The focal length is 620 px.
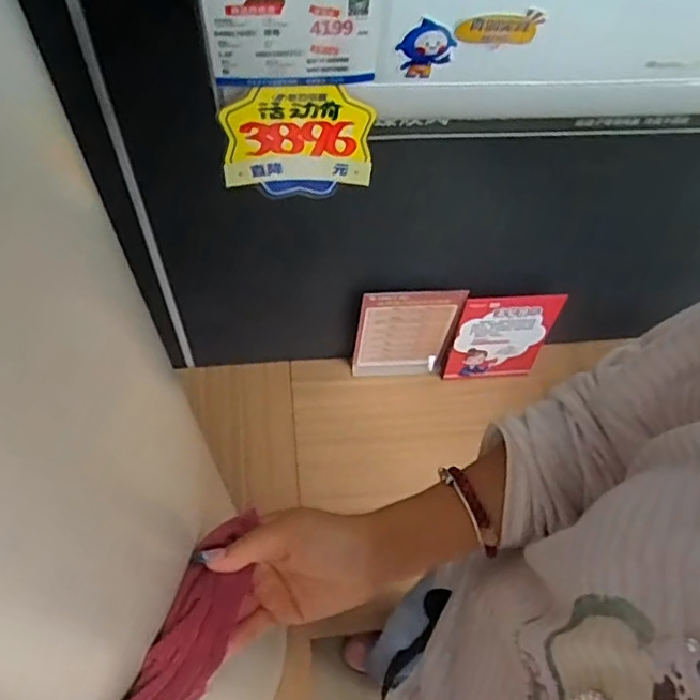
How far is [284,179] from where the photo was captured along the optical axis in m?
0.667

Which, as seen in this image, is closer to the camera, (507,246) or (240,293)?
(507,246)

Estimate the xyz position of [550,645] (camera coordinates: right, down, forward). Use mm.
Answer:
(92, 136, 286)

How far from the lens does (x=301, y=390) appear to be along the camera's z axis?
4.888 ft

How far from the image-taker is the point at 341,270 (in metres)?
1.227

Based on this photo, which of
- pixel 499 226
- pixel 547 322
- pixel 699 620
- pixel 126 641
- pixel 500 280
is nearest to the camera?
pixel 699 620

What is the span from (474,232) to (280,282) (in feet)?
1.362

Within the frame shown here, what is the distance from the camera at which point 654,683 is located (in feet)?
0.724

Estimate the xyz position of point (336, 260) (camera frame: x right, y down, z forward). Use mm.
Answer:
(-26, -174, 1206)

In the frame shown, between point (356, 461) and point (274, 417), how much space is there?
8.59 inches

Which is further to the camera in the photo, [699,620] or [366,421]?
[366,421]

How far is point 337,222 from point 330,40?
575mm

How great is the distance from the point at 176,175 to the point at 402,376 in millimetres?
712

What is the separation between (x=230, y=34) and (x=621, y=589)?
50.0 cm

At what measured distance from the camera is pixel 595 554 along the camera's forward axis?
0.274m

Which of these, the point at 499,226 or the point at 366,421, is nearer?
the point at 499,226

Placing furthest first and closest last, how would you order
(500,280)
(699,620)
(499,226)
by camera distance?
(500,280), (499,226), (699,620)

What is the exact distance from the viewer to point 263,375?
1499 mm

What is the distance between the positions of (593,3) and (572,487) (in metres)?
0.561

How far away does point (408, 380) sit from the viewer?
1513 mm

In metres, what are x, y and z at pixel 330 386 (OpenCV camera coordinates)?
(-0.048, 0.089, 1.498)

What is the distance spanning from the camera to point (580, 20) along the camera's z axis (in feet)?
2.326

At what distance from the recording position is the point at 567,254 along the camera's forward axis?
111.5 cm
